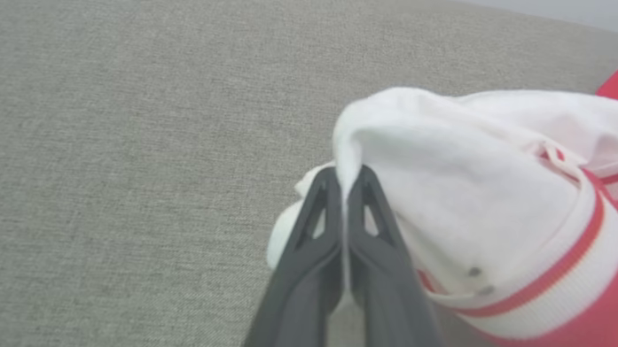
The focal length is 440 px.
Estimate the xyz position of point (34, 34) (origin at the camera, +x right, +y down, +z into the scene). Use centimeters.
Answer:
(-17.2, -8.8, 28.7)

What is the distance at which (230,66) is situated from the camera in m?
0.278

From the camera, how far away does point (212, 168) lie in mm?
223

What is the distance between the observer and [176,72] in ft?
0.884

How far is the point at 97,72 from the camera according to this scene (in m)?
0.265

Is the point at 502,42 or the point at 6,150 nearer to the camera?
the point at 6,150

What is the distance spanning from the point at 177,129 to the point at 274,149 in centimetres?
5.2

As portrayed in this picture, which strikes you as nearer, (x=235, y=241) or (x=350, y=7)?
(x=235, y=241)

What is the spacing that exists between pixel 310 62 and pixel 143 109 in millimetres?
107

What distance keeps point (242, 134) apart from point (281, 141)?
0.021m

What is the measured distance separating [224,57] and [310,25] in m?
0.078

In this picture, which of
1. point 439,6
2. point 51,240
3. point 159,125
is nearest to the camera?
point 51,240

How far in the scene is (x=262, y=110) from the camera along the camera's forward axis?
0.254 metres

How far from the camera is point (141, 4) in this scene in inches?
12.68

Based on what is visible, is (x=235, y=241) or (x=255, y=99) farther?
(x=255, y=99)

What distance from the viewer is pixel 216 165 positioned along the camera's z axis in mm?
224

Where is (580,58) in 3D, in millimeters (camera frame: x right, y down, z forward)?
(232, -99, 342)

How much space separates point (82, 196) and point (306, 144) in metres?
0.107

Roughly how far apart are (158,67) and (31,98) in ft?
0.219

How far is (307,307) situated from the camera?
0.071 meters

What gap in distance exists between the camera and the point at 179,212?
206mm

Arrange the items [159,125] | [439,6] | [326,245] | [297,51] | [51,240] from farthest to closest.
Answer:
[439,6], [297,51], [159,125], [51,240], [326,245]

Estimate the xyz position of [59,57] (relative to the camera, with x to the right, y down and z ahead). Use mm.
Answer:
(-148, -70, 272)
